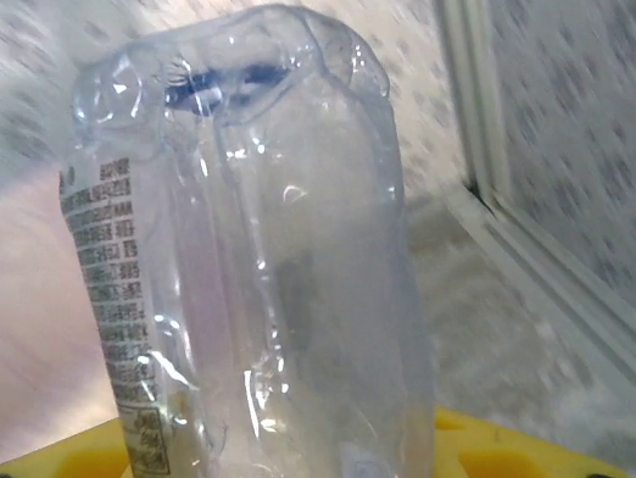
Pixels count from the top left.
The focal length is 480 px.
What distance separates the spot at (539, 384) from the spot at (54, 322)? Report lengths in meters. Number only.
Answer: 0.417
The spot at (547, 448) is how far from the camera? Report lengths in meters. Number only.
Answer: 0.072
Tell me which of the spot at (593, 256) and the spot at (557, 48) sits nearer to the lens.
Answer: spot at (557, 48)
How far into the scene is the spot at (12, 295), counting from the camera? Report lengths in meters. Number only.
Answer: 0.368
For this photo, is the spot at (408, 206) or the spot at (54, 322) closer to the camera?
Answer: spot at (54, 322)
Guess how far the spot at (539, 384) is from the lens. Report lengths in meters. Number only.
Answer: 0.409
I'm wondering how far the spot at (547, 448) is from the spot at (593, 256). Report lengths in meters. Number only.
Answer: 0.440
